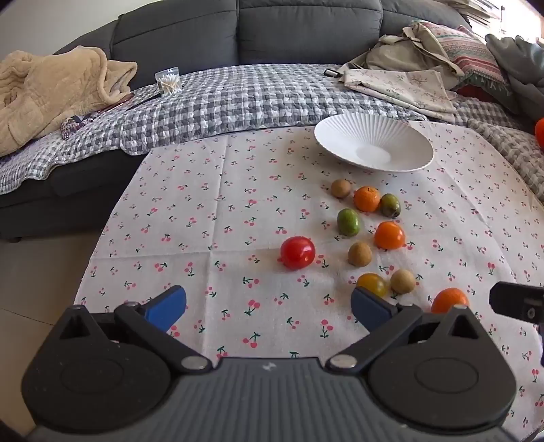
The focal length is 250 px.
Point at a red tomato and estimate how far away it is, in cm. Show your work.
Location: (297, 251)
Edge pixels: (280, 256), (314, 248)
Apparent size = sqrt((314 - 280)^2 + (256 - 248)^2) = 35 px
Physical size: about 3.8 cm
Distance = focal length * physical size / apparent size = 250 * 3.8 / 35 = 27.1 cm
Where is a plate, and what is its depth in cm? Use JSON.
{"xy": [380, 143], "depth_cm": 43.4}
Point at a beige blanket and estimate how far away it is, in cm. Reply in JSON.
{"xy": [97, 80], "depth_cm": 70.9}
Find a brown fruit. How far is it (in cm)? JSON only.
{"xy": [359, 255], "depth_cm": 25.9}
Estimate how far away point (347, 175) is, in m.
0.384
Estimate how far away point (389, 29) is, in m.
0.726
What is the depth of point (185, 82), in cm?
75.5
